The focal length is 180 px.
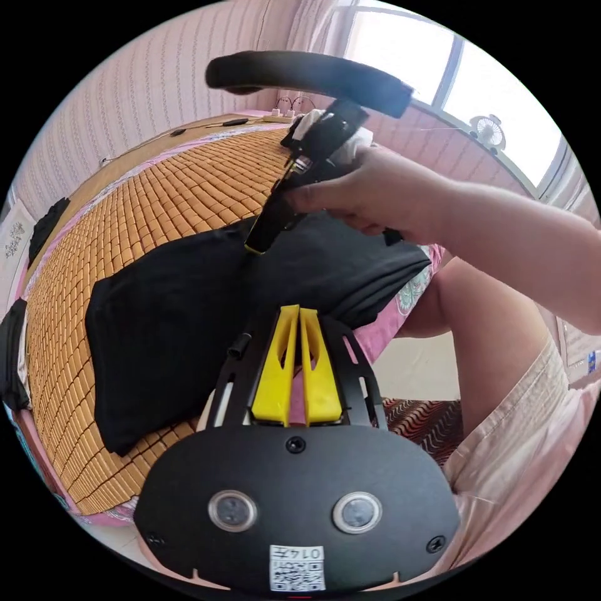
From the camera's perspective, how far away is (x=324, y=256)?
11.01 inches

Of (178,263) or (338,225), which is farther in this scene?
(338,225)

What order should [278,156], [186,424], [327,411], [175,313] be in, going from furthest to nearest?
[278,156], [175,313], [186,424], [327,411]

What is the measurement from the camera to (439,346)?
3.232ft

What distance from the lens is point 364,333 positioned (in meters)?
0.248

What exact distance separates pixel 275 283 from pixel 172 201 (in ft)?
1.285

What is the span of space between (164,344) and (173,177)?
55.5 cm

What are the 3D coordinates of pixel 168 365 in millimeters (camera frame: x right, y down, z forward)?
(-170, 74, 178)

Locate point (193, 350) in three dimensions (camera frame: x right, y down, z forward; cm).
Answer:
(-13.5, 5.4, 19.2)

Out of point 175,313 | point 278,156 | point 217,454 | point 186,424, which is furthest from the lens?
point 278,156

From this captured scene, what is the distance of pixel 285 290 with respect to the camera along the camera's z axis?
0.244 m

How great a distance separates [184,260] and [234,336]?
0.525ft

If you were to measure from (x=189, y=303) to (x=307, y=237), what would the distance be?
218 millimetres

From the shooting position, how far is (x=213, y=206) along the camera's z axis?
324mm

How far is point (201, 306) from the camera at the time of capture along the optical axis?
0.716 ft

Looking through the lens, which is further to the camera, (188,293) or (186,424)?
(188,293)

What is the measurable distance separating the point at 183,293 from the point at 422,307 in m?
0.523

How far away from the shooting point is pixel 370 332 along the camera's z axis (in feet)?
0.833

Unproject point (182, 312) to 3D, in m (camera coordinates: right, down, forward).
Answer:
(-0.165, 0.007, 0.211)

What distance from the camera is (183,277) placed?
9.16 inches

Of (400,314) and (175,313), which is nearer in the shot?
(175,313)

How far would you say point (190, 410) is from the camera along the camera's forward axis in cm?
16.3

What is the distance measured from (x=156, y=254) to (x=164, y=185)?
350 millimetres
